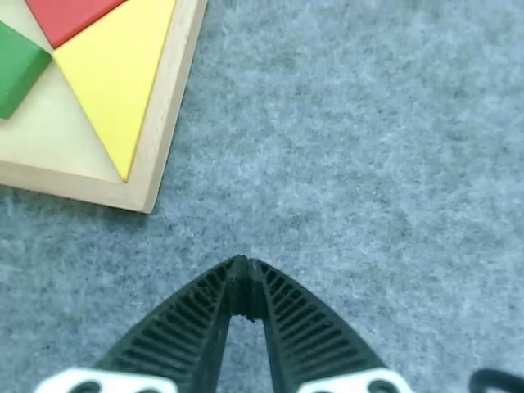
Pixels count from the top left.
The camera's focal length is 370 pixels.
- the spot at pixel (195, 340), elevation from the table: 0.054 m
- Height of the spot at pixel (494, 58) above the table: 0.000 m
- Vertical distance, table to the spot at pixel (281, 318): 0.043 m
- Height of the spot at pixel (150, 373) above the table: 0.064 m
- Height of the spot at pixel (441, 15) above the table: 0.000 m
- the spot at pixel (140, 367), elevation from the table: 0.063 m
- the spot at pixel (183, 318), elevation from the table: 0.049 m
